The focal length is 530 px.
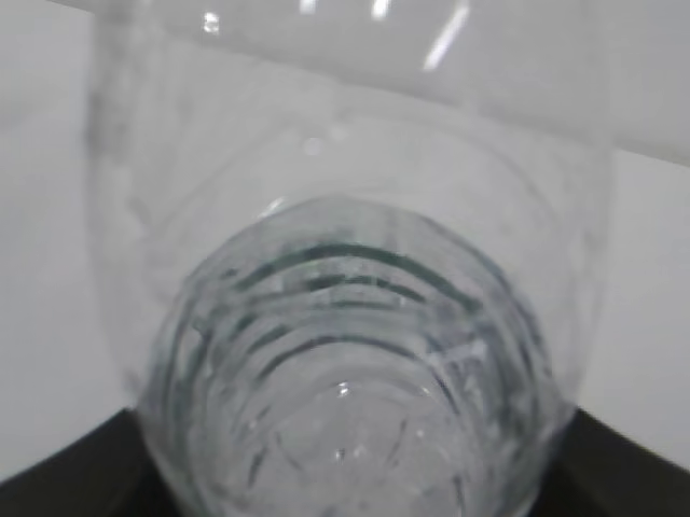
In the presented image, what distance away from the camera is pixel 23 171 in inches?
12.61

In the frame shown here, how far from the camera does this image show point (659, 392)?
233 millimetres

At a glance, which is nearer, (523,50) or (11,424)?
(11,424)

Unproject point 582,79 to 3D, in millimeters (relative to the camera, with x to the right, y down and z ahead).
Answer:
(165, -112, 374)

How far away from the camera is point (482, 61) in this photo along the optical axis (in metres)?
0.38

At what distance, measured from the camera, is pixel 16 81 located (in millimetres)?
401

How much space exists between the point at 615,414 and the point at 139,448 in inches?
8.29

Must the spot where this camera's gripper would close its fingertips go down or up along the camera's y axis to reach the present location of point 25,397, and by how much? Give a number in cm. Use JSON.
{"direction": "down", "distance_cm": 3.8}

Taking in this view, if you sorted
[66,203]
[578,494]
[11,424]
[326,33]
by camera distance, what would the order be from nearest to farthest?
1. [578,494]
2. [11,424]
3. [66,203]
4. [326,33]

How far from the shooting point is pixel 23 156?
0.33 m

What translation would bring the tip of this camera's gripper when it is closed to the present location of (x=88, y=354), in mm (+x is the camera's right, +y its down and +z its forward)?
(-110, 24, 108)

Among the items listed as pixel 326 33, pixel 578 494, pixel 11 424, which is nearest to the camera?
pixel 578 494

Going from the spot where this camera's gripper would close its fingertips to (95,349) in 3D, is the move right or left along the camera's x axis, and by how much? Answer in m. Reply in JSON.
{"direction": "left", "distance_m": 0.108}

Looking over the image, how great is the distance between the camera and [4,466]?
0.19m

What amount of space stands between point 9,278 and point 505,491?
255 millimetres

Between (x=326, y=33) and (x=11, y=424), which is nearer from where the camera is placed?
(x=11, y=424)

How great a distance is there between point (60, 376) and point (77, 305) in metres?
0.04

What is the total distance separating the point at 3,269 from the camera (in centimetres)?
26.2

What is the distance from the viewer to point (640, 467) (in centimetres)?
6.9

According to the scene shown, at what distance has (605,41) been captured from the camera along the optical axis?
1.180 ft

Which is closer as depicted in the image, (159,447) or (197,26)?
(159,447)

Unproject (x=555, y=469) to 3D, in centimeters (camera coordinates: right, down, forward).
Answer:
(2.7, 3.0, 7.0)

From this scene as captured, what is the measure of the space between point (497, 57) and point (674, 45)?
0.362 feet

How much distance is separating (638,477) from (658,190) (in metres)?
0.33

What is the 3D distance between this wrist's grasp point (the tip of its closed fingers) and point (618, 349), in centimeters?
18.3

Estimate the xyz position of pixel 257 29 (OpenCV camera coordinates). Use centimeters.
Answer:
(-7.2, -16.7, 42.2)

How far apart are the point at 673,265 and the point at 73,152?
14.28 inches
